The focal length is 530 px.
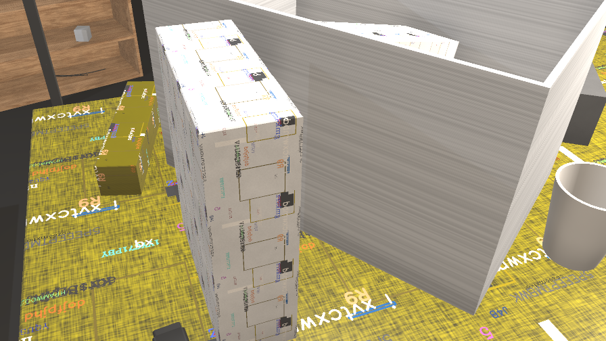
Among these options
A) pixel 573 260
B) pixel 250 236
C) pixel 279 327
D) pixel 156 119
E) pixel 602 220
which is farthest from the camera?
pixel 156 119

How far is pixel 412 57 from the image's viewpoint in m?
0.37

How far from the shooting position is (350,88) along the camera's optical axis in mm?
418

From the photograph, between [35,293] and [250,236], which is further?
[35,293]

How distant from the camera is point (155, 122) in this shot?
67.3 centimetres

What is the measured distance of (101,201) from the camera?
0.57 m

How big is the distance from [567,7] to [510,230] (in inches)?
9.61

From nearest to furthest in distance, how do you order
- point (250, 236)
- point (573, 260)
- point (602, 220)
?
point (250, 236)
point (602, 220)
point (573, 260)

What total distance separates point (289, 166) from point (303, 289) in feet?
0.61

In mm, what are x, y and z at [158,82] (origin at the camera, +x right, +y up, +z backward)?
(-154, 94, -562)

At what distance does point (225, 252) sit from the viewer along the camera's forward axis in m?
0.35

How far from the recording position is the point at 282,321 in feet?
1.36

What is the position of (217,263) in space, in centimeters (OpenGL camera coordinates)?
(-5.7, -6.2, -35.3)

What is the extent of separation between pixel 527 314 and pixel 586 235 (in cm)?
9.1

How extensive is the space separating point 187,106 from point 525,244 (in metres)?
0.38

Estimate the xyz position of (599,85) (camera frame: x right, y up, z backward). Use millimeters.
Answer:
(377, 108, -668)

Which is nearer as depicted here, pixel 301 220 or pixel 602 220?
pixel 602 220

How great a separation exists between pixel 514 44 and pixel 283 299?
387 mm

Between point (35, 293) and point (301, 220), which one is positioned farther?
point (301, 220)

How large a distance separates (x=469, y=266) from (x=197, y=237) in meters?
0.22

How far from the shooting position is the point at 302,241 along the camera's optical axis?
52.7 cm

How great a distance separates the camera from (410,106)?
1.291 ft

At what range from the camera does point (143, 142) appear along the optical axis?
23.59 inches
